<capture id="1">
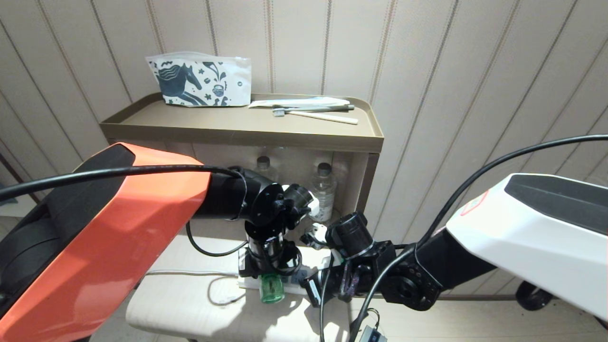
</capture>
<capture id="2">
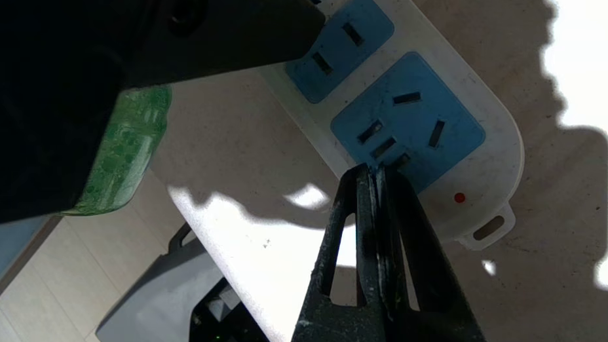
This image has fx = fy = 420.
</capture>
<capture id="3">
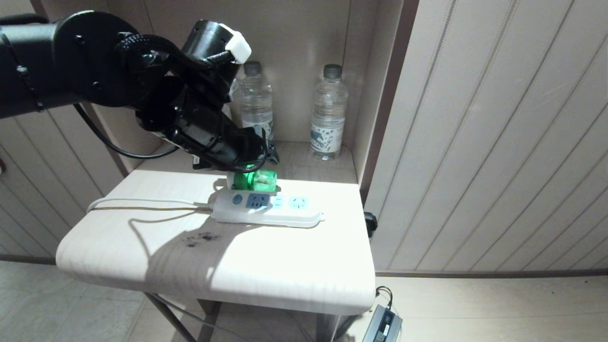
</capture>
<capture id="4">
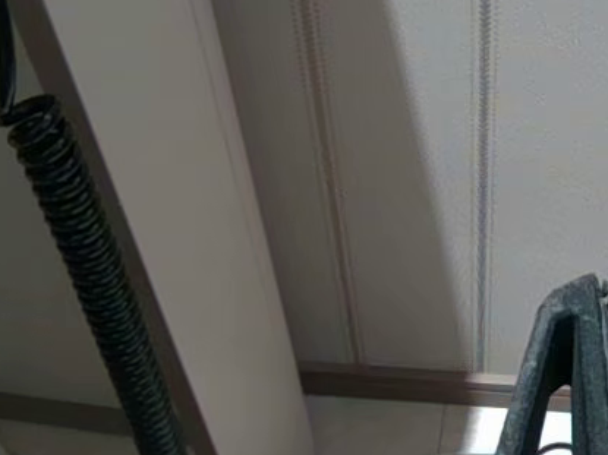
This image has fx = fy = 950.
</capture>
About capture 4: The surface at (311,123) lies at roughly 0.70 meters from the camera.
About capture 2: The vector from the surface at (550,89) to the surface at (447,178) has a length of 0.04 meters.
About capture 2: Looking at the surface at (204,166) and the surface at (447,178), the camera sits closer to the surface at (447,178).
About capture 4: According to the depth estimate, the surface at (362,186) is 0.73 meters from the camera.
